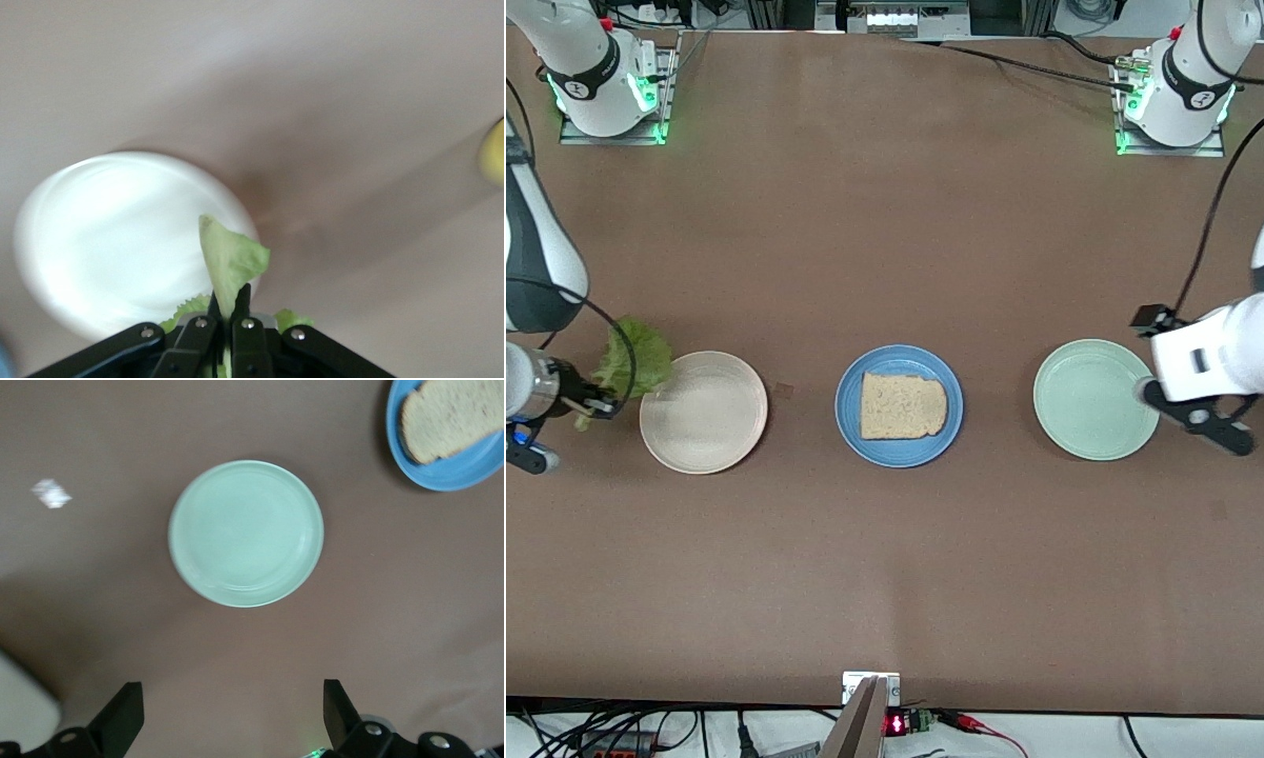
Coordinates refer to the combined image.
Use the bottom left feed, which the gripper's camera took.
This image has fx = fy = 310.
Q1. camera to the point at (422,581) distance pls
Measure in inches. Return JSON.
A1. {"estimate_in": 19.3}

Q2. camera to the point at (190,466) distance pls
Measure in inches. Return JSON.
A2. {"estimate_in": 14.9}

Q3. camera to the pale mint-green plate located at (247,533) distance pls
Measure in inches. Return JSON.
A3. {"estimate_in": 16.4}

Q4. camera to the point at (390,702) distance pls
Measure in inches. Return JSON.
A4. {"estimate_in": 23.5}

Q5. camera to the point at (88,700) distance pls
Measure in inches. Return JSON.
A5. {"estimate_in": 19.8}

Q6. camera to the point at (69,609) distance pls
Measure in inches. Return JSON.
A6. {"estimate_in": 17.1}

